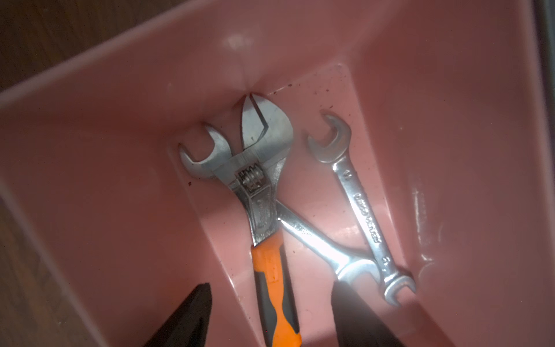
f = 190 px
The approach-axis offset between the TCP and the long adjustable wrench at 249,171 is 5.7 cm.
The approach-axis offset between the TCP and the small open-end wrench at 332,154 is 6.8 cm.
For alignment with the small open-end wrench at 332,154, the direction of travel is right.
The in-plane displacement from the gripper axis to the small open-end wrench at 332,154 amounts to 4.1 cm right and 3.8 cm up.
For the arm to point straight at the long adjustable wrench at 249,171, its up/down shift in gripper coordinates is 3.0 cm up.
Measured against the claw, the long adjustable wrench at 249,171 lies left.
